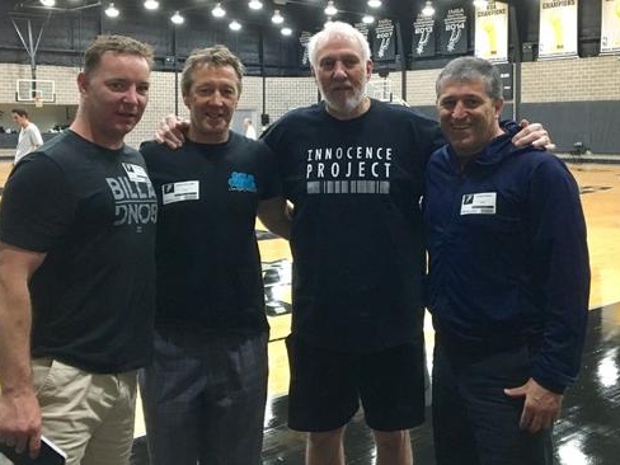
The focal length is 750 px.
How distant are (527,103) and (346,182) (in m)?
27.9

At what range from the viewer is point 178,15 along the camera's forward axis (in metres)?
31.4

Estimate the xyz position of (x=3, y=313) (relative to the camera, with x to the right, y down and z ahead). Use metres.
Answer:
(-0.84, 0.22, 2.06)

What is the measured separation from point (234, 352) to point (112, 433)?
19.0 inches

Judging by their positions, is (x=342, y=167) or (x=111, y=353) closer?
(x=111, y=353)

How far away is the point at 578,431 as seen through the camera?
13.2 feet

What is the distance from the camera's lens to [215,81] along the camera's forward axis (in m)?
2.56

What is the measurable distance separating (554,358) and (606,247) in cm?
849

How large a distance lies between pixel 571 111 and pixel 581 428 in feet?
84.0

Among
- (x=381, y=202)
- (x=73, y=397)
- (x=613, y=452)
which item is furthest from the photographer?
(x=613, y=452)

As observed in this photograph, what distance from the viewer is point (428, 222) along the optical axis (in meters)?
2.59

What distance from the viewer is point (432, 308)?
101 inches

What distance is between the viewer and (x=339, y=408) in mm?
2913

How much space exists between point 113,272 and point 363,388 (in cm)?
113

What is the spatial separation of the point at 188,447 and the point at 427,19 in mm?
31131

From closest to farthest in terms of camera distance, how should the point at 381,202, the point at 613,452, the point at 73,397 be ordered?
the point at 73,397, the point at 381,202, the point at 613,452

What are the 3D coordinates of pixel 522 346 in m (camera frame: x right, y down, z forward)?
(0.67, 0.36, 2.35)

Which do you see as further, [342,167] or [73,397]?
[342,167]

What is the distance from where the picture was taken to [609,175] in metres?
21.8

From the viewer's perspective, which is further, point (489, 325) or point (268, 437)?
point (268, 437)

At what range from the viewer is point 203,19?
112 ft

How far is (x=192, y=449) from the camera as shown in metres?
2.58

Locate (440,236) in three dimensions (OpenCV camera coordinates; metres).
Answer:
(0.43, 0.01, 2.50)
